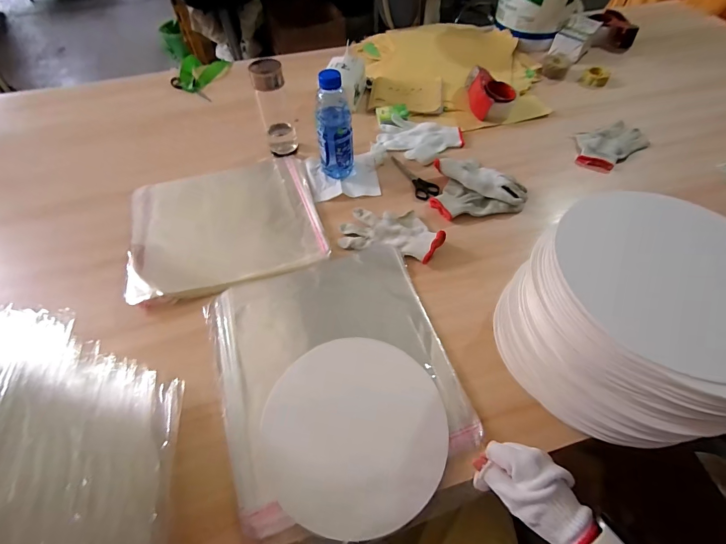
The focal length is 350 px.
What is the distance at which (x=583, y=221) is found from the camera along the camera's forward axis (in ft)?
1.95

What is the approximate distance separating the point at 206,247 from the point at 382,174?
38.5 centimetres

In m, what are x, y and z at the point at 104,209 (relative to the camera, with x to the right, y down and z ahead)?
(-0.509, -0.123, 0.691)

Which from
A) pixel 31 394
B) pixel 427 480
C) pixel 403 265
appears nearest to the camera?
pixel 31 394

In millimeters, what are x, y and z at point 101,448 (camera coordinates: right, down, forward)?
(-267, 180, 358)

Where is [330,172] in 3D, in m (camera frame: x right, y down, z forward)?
(-0.070, -0.212, 0.749)

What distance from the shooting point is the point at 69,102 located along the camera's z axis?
814mm

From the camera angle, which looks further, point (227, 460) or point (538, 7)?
point (538, 7)

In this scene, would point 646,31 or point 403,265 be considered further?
point 646,31

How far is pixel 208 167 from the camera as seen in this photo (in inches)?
32.03

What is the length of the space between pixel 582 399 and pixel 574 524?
0.419 feet

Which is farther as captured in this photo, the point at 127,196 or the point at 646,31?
the point at 646,31

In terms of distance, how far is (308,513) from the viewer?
1.358 feet

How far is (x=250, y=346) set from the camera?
52.6 cm

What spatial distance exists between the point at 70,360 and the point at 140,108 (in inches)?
29.24

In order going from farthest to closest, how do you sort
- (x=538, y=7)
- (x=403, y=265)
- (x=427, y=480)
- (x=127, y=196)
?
(x=538, y=7), (x=127, y=196), (x=403, y=265), (x=427, y=480)

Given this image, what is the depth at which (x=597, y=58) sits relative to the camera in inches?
41.10

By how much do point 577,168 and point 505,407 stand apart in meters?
0.57

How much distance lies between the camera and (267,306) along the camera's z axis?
1.848 ft

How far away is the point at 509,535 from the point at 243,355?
442 mm

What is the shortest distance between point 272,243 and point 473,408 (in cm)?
43.2

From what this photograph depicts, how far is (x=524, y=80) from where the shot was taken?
3.143 feet

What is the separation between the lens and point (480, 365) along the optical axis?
20.13 inches
